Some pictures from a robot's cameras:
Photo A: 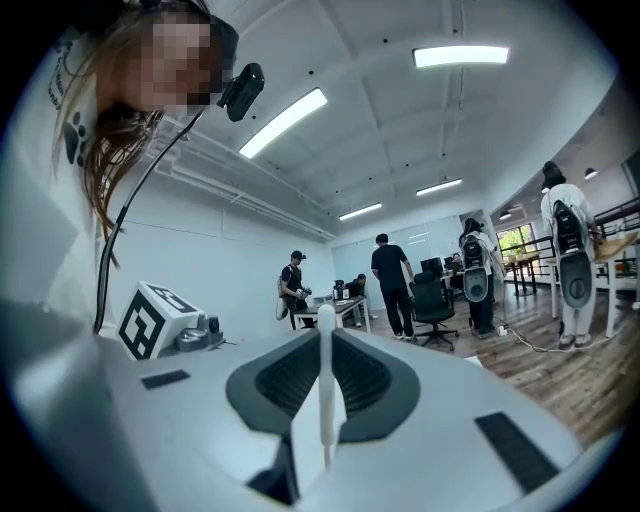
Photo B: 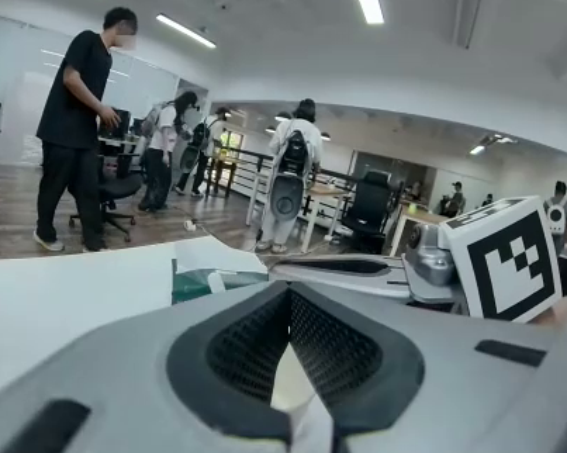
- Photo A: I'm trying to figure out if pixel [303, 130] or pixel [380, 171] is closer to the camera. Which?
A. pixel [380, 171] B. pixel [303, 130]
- B. pixel [303, 130]
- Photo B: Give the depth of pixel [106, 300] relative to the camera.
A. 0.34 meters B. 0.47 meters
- A. 0.34 meters
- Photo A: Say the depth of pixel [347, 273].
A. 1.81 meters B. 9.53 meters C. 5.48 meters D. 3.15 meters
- C. 5.48 meters
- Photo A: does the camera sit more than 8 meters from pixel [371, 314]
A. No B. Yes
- A. No
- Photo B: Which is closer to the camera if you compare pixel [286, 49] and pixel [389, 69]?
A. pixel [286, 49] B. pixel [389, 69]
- B. pixel [389, 69]
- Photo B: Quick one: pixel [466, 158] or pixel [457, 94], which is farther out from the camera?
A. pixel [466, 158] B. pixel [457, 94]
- A. pixel [466, 158]
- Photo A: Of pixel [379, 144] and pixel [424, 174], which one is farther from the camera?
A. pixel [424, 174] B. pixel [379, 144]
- A. pixel [424, 174]
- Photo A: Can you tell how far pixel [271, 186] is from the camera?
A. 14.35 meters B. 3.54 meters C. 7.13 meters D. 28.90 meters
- B. 3.54 meters
